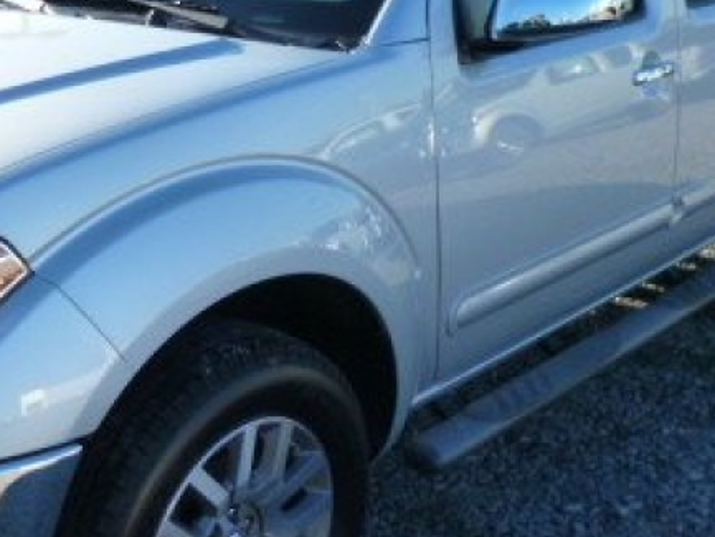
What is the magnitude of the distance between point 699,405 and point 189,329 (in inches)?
96.9

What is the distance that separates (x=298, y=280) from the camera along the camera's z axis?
250cm

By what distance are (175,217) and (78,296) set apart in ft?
0.87

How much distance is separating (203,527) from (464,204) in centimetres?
101

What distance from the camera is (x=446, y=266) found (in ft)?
9.45

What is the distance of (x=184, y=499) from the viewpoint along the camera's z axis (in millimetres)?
2344

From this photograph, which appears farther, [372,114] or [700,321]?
[700,321]

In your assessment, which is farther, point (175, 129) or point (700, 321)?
point (700, 321)

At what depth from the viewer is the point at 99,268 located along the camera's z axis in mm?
2013

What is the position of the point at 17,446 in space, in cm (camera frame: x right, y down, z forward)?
(-56, 30, 192)

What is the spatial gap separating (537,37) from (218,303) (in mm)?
1109

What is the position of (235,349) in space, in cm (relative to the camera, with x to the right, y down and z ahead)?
(-24, 16, 231)

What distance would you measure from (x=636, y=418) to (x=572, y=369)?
853 millimetres

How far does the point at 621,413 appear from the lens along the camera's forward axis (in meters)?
4.16

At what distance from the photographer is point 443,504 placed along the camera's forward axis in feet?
11.6

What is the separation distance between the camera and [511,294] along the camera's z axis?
3162mm

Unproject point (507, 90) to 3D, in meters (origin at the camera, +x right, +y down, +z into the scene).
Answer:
(0.36, -0.44, 2.96)

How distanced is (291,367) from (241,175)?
0.40m

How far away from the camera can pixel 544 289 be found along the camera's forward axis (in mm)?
3319

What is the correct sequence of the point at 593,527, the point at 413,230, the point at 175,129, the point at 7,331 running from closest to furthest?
the point at 7,331 < the point at 175,129 < the point at 413,230 < the point at 593,527

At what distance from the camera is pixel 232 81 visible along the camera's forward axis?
2.43 m

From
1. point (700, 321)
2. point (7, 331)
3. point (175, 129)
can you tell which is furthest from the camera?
point (700, 321)

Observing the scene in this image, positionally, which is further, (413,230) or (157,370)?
(413,230)
